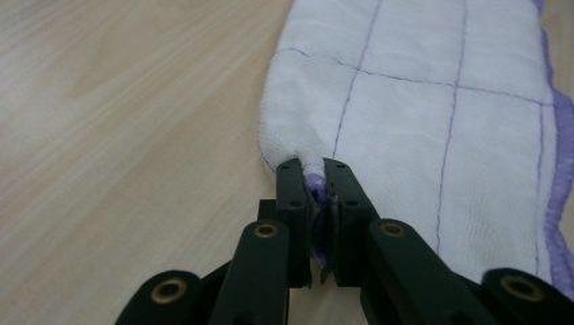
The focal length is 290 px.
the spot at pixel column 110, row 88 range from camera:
5.6 inches.
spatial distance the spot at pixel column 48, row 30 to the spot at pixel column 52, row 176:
3.6 inches.
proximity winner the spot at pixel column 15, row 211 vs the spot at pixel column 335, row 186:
The spot at pixel column 335, row 186.
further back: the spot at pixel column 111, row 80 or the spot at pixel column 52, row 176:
The spot at pixel column 111, row 80.
